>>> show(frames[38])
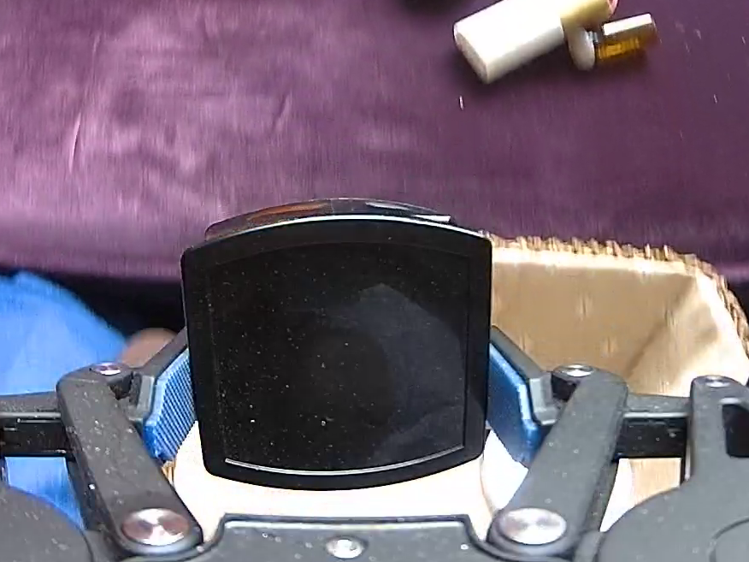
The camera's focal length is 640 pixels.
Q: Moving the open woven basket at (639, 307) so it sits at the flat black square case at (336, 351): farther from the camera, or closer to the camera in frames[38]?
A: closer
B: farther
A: A
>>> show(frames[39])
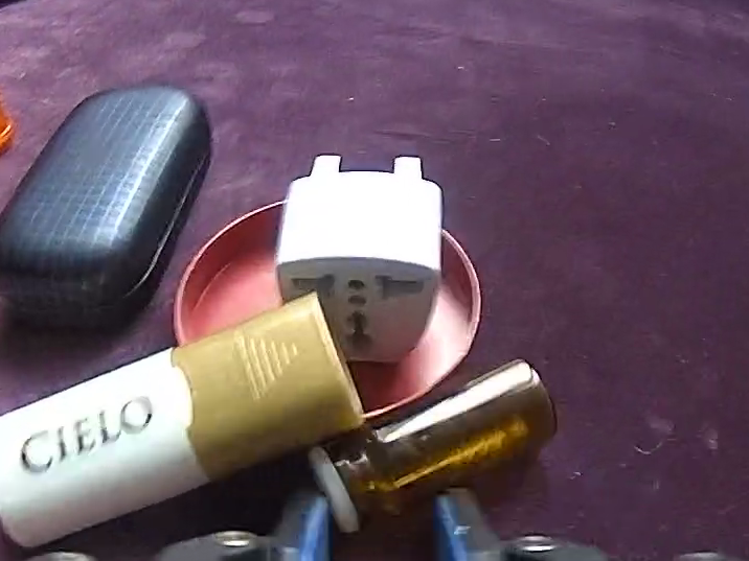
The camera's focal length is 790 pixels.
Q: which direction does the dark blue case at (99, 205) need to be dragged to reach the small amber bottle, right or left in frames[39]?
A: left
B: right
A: B
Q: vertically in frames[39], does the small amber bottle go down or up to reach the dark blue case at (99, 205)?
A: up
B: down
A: A
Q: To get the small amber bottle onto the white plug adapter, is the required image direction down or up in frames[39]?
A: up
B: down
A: A
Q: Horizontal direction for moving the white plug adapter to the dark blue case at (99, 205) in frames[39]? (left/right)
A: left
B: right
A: A
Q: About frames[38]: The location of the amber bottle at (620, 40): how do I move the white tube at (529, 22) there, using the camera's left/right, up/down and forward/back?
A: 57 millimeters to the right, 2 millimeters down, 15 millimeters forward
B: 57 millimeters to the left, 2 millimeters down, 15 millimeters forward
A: A
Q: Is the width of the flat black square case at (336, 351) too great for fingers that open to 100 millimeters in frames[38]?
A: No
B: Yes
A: A
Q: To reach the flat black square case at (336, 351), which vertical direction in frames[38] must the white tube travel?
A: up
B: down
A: B
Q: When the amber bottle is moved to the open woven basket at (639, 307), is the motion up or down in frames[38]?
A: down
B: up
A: A
